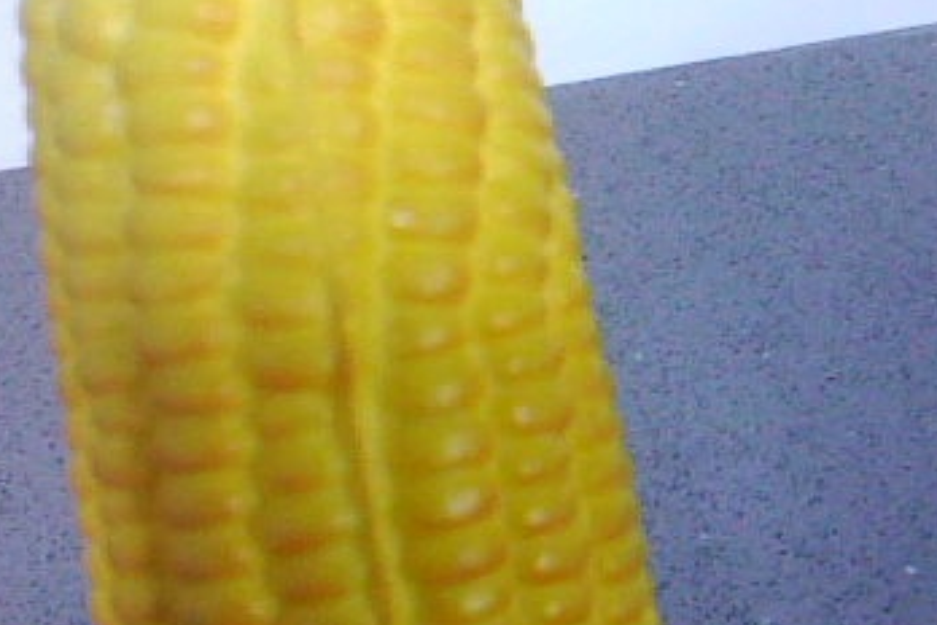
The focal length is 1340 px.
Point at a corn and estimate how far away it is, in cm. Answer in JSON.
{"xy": [356, 478], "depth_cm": 9.1}
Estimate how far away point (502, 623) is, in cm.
9.4
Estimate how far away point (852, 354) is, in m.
0.481
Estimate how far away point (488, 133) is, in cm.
9.6
